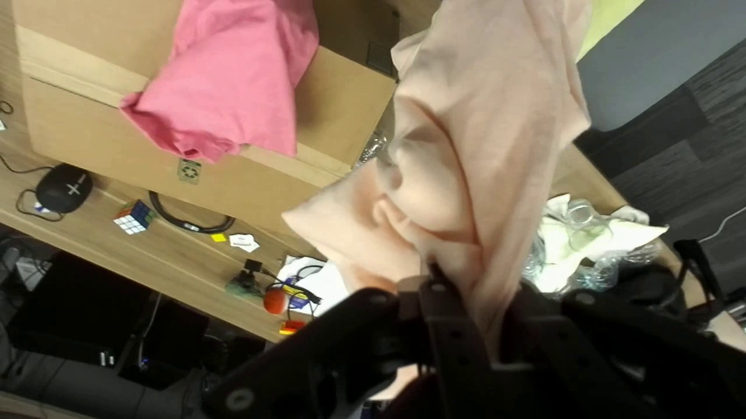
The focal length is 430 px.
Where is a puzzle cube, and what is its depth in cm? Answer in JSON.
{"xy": [134, 217], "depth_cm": 107.4}
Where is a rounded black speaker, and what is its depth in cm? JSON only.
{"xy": [54, 189], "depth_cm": 97.2}
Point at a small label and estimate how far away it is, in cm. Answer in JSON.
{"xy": [189, 170], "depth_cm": 67.7}
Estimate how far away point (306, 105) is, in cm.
58.3
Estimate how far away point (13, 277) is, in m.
2.463
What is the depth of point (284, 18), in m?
0.481
